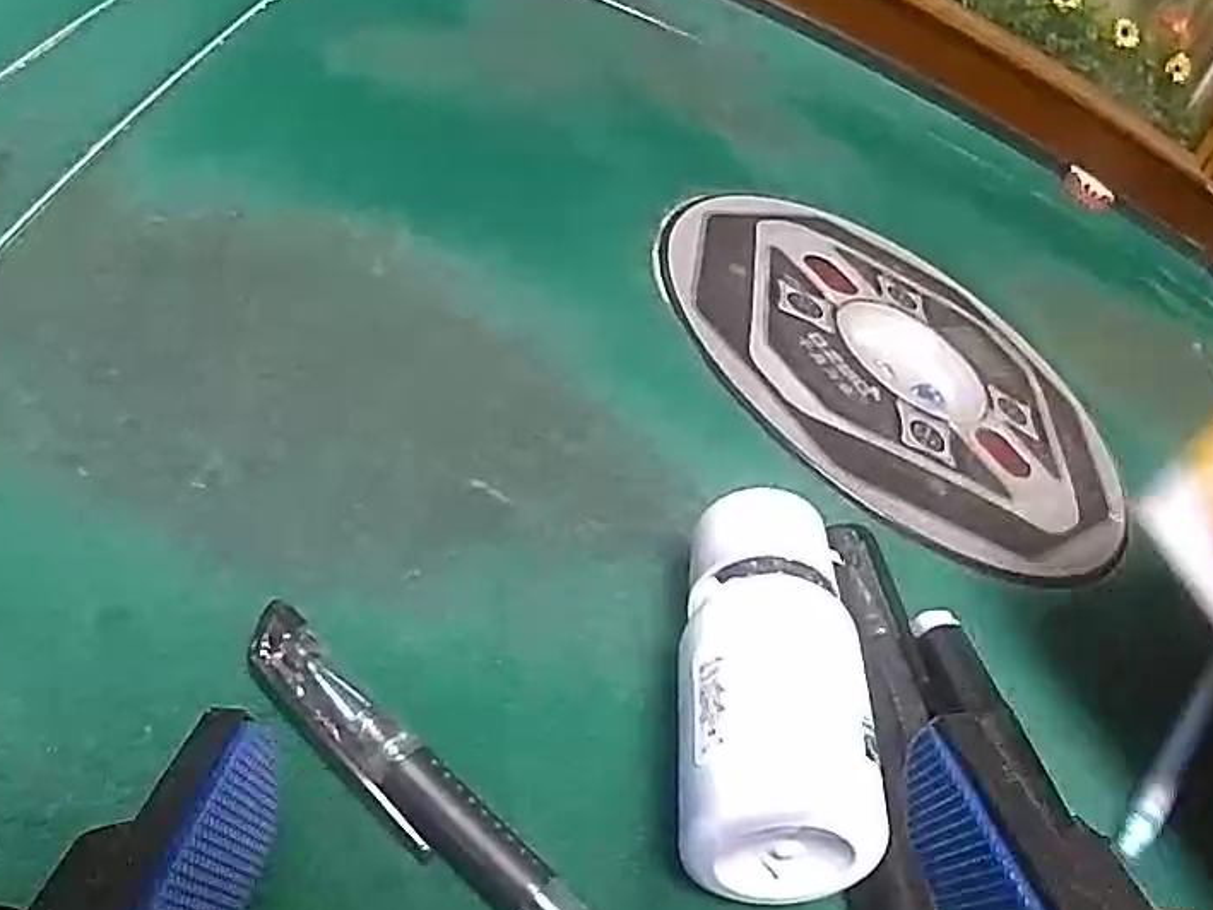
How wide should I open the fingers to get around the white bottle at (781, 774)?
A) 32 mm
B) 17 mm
A) 32 mm
